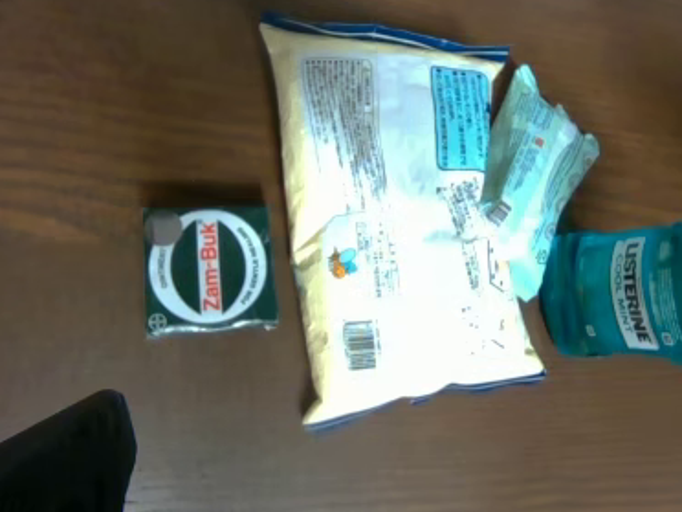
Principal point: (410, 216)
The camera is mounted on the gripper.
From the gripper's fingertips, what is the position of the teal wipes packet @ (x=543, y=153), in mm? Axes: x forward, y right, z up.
265, 80, 71
